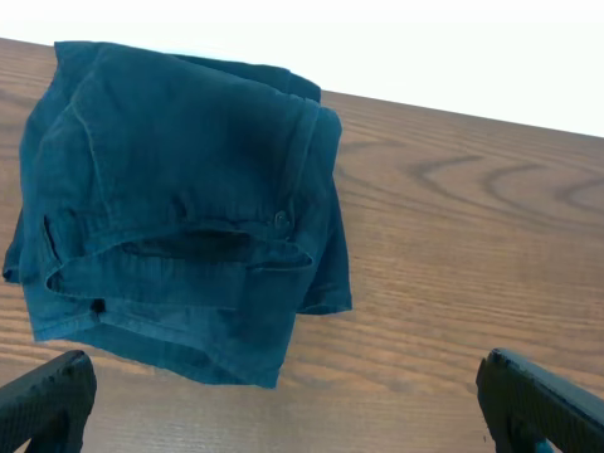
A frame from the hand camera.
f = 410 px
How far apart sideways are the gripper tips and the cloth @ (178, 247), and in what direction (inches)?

left 3.8

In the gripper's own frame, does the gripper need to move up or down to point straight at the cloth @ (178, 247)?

down

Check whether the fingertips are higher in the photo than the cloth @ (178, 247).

no

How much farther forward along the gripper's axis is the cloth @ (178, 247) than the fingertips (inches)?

9.4

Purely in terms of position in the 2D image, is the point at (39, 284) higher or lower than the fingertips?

higher

